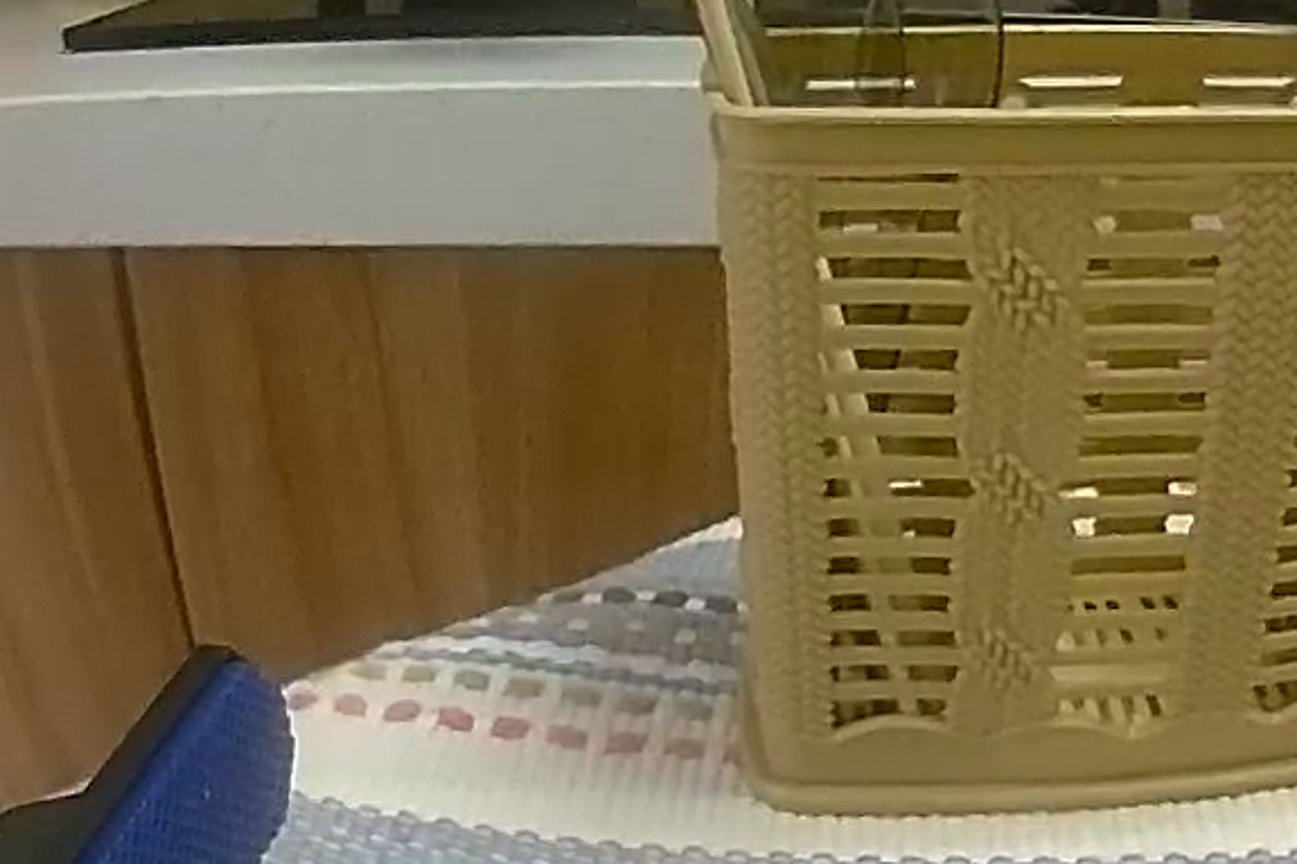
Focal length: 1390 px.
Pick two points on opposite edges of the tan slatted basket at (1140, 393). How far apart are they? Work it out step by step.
Actual span ~ 16.4 cm
Edge pixels: (1194, 25), (1211, 790)
Span in the image = sqrt((1211 - 1194)**2 + (790 - 25)**2) = 765 px
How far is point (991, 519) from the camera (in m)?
0.248
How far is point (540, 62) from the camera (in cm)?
43.4
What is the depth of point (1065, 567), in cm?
25.2
